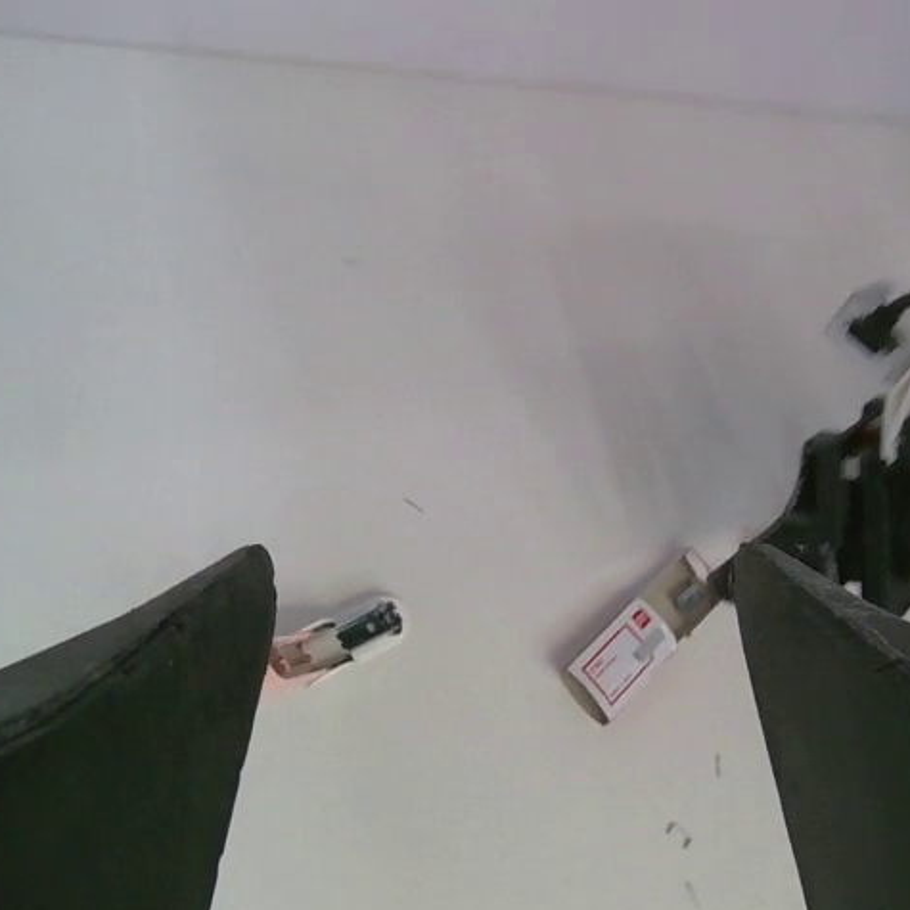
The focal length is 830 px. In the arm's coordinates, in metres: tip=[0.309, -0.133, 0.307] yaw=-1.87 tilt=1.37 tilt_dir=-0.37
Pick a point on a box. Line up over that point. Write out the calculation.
Box: pixel (631, 650)
Spot straight below the gripper: (307, 771)
Gap right in the picture ~ 0.172 m
Gap up in the picture ~ 0.071 m
Picture right, in the arm's axes = (cos(yaw), sin(yaw)) = (cos(-1.87), sin(-1.87)) = (-0.295, -0.956)
Picture up, in the arm's axes = (-sin(yaw), cos(yaw)) = (0.956, -0.295)
Move = gap right * picture right + gap up * picture up = 0.172 * (-0.295, -0.956) + 0.071 * (0.956, -0.295) = (0.017, -0.185) m
Goal = tip + move = (0.309, -0.133) + (0.017, -0.185) = (0.326, -0.318) m
Length of the move = sqrt(0.017**2 + (-0.185)**2) = 0.186 m
Lined up to begin with (within 0.02 m)? 0.186 >= 0.02, so no
